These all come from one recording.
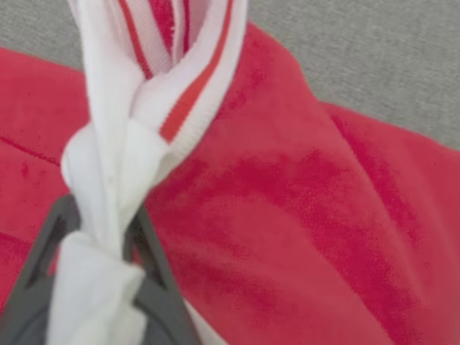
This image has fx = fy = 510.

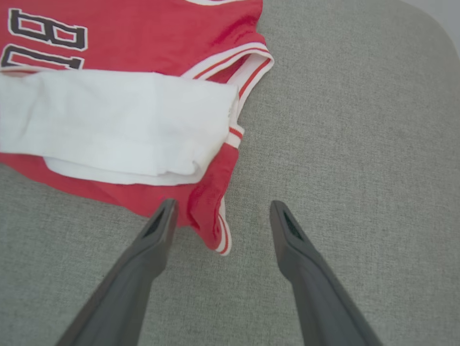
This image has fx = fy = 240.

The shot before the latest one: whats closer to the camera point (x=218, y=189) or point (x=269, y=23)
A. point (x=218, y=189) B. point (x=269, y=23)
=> A.
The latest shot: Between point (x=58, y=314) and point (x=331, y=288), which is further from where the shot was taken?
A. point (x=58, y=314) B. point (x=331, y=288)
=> A.
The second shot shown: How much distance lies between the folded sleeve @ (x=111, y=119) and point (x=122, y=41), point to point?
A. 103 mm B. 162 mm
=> A.
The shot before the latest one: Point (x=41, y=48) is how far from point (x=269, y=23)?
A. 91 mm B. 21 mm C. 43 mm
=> A.
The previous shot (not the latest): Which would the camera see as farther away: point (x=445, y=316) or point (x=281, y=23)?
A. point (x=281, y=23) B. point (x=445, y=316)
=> A.
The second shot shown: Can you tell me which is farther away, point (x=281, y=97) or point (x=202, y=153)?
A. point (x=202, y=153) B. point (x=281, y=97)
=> B.
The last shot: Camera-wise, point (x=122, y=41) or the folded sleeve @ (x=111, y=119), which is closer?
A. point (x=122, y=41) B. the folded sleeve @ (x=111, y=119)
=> B.
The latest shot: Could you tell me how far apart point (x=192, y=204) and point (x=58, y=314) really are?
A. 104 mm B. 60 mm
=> A.
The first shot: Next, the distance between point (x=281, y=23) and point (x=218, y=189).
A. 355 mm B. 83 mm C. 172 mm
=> B.
